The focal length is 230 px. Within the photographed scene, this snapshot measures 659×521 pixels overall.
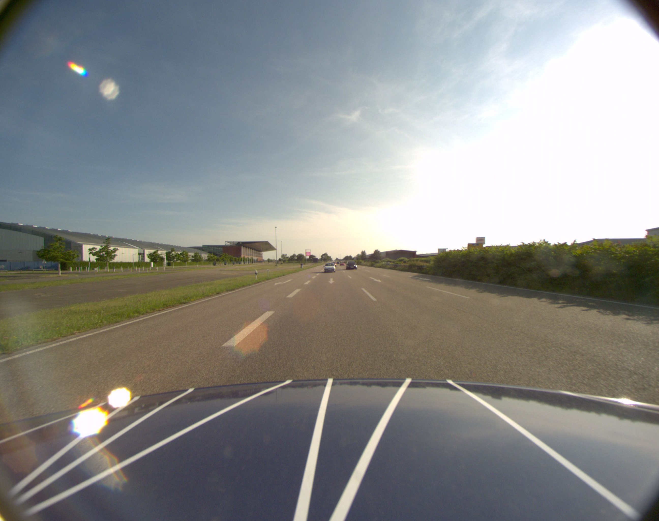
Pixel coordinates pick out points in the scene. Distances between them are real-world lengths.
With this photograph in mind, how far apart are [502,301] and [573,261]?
4.27 metres

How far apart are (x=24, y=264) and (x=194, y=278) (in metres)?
50.3

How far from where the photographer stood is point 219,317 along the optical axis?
741 cm

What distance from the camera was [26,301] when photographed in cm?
1686

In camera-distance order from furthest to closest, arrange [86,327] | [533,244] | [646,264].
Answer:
[533,244] → [646,264] → [86,327]

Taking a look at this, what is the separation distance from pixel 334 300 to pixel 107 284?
1253 inches

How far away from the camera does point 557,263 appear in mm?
10222

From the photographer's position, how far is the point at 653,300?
7.09m

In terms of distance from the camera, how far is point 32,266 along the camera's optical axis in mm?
52622

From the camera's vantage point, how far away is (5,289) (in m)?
21.3

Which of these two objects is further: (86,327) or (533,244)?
(533,244)

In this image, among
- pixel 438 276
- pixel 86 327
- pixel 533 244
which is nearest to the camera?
pixel 86 327

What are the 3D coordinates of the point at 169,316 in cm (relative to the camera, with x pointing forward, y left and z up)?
(779, 543, -180)

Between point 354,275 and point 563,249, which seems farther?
point 354,275

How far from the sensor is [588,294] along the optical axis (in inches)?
340

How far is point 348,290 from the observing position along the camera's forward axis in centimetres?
1322

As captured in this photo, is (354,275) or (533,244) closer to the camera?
(533,244)

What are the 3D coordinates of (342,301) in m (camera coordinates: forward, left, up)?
(9.48, -0.50, -1.58)

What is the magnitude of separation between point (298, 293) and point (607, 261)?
1248 cm

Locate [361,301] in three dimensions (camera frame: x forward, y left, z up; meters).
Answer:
(9.50, -1.24, -1.57)

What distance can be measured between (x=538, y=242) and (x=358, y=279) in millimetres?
11787

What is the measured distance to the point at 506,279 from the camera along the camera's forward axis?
1268cm

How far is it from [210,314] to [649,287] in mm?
14313
